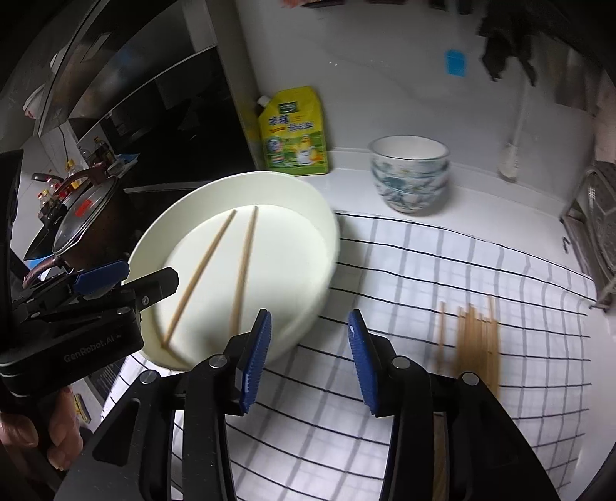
* **measured depth of the spot at (295,105):** 367 millimeters
* **the spot at (446,130) or the spot at (195,317) in front:** the spot at (195,317)
* **range the spot at (295,105) to the spot at (214,387):** 448 millimeters
* **sensor-to-spot at (486,150) distance:** 300 millimeters
* **distance from camera to the spot at (133,160):** 907 millimeters
* **the spot at (214,387) depth estimate:** 65 millimeters
